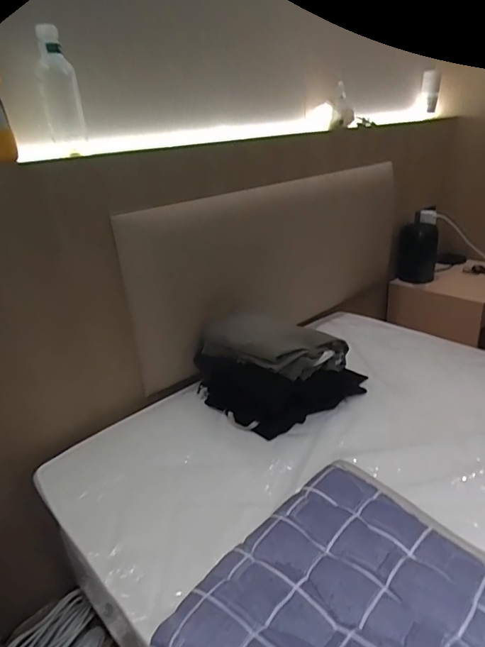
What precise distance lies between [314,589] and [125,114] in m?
1.086

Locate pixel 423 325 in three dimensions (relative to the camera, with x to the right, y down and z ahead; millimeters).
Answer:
(725, 10, 1731)

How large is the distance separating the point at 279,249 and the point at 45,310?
0.863m

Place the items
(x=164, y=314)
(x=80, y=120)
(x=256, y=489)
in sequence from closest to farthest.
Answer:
(x=256, y=489), (x=80, y=120), (x=164, y=314)

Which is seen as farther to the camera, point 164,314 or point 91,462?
point 164,314

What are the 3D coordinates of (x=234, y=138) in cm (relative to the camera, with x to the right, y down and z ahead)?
(-2.5, -55.7, 130.4)

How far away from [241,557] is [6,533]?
2.146 ft

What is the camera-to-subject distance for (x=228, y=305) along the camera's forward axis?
1414mm

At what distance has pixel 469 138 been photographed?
1.777 meters

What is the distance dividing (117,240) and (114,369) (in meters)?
0.320

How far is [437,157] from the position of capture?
1.814 metres

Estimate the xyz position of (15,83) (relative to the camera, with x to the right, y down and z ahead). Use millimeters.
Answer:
(-466, -492, 887)

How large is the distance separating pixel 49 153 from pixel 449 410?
1.089 metres

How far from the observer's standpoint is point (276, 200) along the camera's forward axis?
4.710ft

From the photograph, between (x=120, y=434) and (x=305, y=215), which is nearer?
(x=120, y=434)

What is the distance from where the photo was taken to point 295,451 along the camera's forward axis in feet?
3.098

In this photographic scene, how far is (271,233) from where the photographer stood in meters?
1.472

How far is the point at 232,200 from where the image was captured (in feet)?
4.397

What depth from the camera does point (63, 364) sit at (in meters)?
0.952

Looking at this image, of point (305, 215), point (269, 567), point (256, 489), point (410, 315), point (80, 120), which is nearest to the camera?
point (269, 567)

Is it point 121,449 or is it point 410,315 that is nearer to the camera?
point 121,449

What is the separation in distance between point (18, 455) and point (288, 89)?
130.5 cm

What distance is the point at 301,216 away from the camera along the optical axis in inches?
59.28
